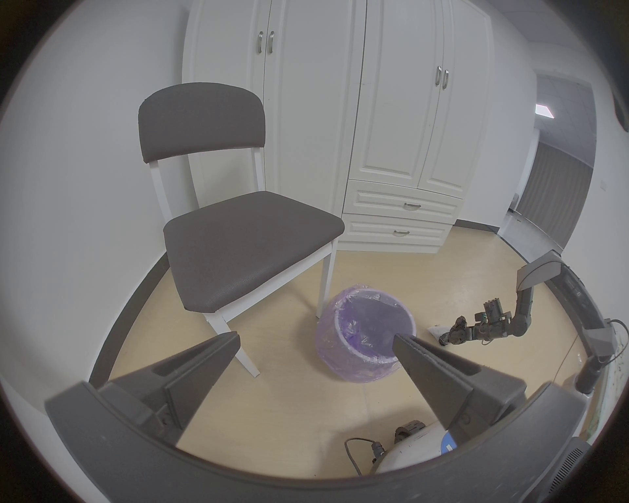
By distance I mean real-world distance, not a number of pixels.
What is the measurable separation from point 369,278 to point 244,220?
2.335 feet

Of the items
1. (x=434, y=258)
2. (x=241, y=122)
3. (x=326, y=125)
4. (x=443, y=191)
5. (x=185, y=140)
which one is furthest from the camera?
(x=434, y=258)

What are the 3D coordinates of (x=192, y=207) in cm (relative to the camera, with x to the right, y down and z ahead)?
(-84.5, -31.4, 100.7)

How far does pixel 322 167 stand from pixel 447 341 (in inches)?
37.05

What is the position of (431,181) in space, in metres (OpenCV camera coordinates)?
(0.650, -0.390, 0.785)

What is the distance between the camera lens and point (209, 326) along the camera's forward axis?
1.942 feet

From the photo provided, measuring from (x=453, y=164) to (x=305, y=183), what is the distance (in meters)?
0.838

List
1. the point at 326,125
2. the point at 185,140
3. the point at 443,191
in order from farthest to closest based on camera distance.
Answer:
the point at 443,191, the point at 326,125, the point at 185,140

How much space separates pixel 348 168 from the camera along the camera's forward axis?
2.465 ft

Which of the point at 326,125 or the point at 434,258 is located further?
the point at 434,258

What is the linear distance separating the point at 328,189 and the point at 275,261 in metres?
0.635

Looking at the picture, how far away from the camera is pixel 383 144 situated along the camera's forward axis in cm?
67.8

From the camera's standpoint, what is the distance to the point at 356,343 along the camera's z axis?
46.4 centimetres

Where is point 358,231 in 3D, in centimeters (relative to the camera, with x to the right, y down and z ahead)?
(26.2, -12.3, 97.8)

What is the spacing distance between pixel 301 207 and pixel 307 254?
19.5cm

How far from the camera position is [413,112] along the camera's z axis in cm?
57.5

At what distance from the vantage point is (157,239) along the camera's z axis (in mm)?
720

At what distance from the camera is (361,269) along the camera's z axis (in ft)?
3.082

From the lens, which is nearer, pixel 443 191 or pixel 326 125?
pixel 326 125

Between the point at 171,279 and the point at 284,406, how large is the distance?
0.838 metres

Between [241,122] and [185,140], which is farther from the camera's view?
[241,122]

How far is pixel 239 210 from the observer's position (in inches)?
17.21

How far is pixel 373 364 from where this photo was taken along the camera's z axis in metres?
0.331
